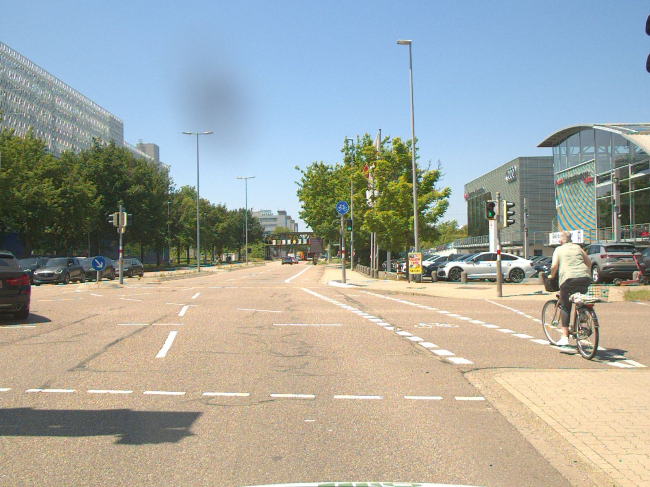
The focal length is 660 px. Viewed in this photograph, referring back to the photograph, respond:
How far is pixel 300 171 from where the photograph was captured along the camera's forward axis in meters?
64.9

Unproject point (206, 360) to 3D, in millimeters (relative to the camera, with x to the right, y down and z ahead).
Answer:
(-1609, 1512, 8936)

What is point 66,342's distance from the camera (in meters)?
10.7

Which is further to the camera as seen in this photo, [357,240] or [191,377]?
[357,240]

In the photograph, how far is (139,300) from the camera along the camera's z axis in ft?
66.2

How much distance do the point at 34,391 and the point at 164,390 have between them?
1.35 metres

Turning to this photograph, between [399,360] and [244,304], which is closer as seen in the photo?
[399,360]

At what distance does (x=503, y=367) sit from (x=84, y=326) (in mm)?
8283

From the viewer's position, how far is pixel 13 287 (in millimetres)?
13055

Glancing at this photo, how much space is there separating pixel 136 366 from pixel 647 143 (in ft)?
140

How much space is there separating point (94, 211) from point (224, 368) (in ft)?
207

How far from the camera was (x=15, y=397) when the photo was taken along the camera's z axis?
6.66 m

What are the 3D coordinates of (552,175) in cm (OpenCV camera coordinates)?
(2569, -738, 7357)

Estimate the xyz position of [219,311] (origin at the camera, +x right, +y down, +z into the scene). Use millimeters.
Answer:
(-2581, 1583, 16113)

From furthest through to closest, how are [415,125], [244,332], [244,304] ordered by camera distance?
[415,125]
[244,304]
[244,332]

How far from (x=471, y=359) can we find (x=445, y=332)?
2788 mm

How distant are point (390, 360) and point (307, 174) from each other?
183 feet

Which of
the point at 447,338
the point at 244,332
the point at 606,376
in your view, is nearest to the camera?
the point at 606,376

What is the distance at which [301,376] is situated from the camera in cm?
787

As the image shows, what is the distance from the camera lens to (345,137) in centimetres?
6438

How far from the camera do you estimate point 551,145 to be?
62998 mm

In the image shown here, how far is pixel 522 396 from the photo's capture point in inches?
266

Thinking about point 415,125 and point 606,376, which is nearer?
point 606,376
